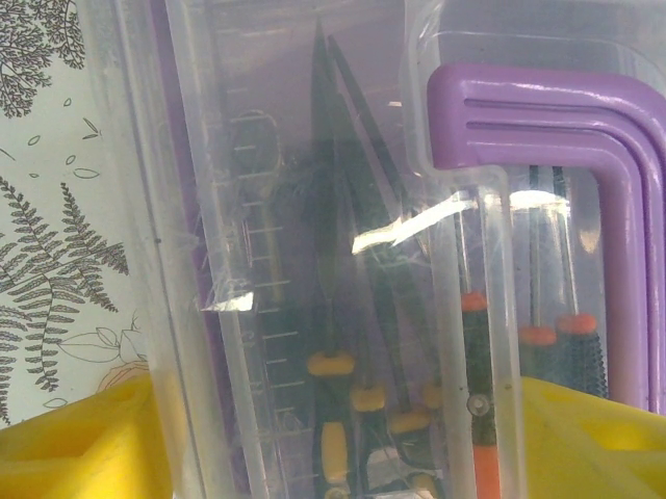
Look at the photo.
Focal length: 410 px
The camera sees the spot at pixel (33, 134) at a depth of 17.2 cm.
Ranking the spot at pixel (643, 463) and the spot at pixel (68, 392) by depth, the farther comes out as the spot at pixel (68, 392).
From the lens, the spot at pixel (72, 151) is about 17.6 cm away.
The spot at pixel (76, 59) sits 17.3 cm from the camera.
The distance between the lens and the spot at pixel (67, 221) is 17.8 cm.
